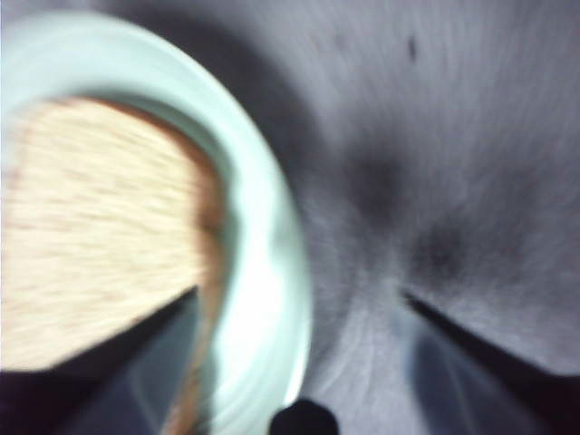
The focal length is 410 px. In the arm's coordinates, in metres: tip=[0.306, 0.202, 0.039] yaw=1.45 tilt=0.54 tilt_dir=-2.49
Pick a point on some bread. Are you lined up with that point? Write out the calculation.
Bread: pixel (99, 226)
Where the gripper would land: (300, 293)
Offset right in the image: about -0.091 m
Offset up in the image: about 0.021 m
Image right, in the arm's axes = (cos(yaw), sin(yaw)) = (cos(1.45), sin(1.45)) = (0.121, 0.993)
Image up, in the arm's axes = (-sin(yaw), cos(yaw)) = (-0.993, 0.121)
Move = offset right * image right + offset up * image up = -0.091 * (0.121, 0.993) + 0.021 * (-0.993, 0.121) = (-0.032, -0.088) m
Goal = tip + move = (0.306, 0.202) + (-0.032, -0.088) = (0.274, 0.114) m
Distance to move = sqrt((-0.032)^2 + (-0.088)^2) = 0.094 m
Lined up (within 0.02 m)? 0.094 >= 0.02, so no
